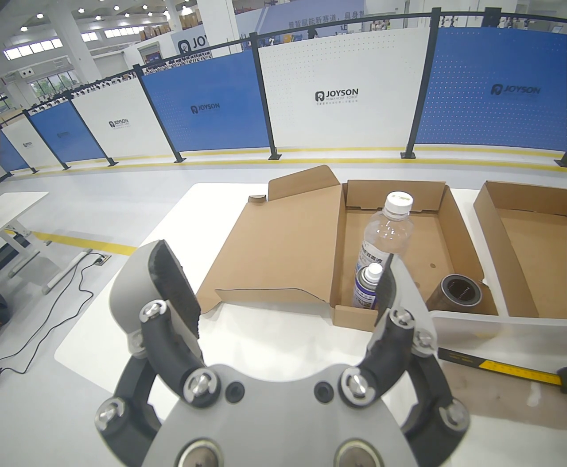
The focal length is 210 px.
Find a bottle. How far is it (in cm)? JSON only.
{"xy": [388, 229], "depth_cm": 27.2}
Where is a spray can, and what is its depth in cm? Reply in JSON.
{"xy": [366, 277], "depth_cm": 27.8}
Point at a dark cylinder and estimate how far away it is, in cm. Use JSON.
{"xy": [457, 292], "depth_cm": 29.1}
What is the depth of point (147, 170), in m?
2.872
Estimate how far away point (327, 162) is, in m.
2.231
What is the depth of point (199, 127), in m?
2.585
